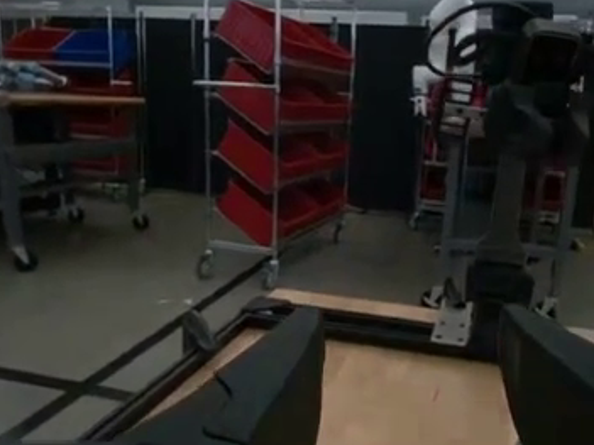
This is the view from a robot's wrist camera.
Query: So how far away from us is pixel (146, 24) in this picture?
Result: About 514.0 cm.
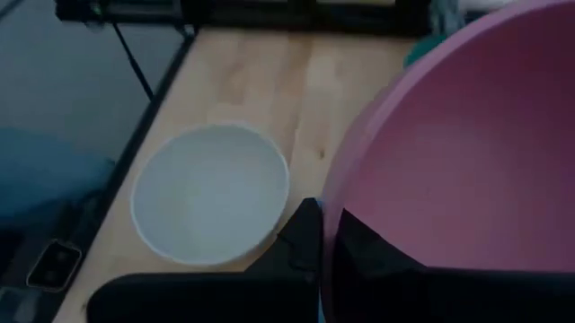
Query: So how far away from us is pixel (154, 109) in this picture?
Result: About 42.7 cm.
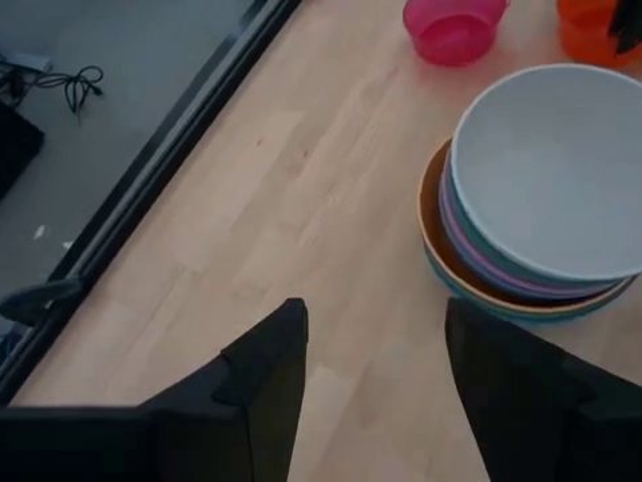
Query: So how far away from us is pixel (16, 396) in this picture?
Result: About 50.0 cm.
